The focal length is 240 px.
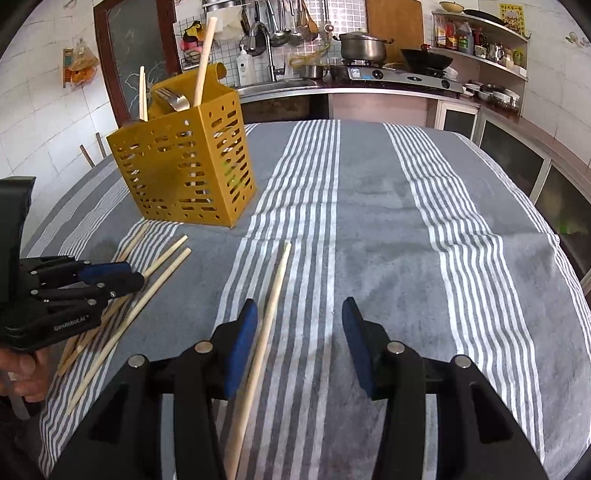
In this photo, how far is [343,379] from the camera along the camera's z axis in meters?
0.126

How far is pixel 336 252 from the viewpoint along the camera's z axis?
0.652 ft

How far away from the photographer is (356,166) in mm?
303

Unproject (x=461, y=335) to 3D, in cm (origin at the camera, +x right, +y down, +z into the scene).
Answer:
(12.0, 6.9, 12.8)

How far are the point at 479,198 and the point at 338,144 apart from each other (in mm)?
233

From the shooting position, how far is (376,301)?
162 millimetres

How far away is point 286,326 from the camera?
0.517ft

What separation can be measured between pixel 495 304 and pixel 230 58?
1.622m

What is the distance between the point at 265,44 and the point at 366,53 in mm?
578

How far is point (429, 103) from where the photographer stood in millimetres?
925

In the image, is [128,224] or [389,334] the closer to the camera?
[389,334]

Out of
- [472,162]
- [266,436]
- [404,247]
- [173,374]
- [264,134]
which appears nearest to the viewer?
[173,374]

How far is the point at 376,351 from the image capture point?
0.075 m

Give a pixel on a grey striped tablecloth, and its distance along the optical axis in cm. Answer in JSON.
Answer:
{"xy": [374, 205], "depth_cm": 23.9}

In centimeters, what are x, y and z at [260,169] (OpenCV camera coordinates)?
(-5.1, -10.1, 32.1)

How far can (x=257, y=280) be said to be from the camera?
0.615 feet

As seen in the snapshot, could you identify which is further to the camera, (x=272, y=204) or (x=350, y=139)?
(x=350, y=139)

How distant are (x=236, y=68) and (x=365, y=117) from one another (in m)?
0.875
